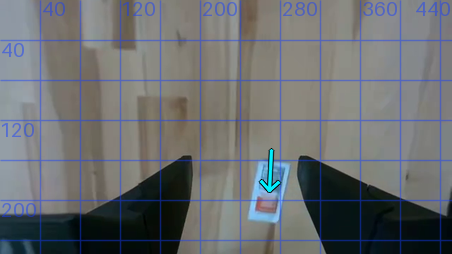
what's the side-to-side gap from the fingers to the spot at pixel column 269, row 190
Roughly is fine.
3 cm to the right
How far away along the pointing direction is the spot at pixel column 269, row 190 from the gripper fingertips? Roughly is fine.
~9 cm
